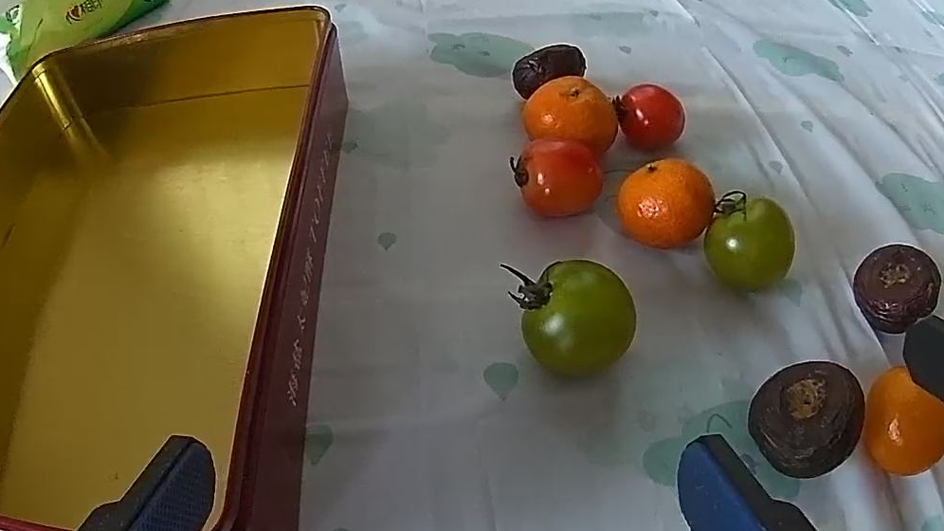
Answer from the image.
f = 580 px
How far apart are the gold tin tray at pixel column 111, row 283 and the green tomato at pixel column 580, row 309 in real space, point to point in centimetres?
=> 18.9
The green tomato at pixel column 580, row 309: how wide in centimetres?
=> 3.6
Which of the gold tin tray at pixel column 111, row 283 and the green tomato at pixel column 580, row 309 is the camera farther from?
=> gold tin tray
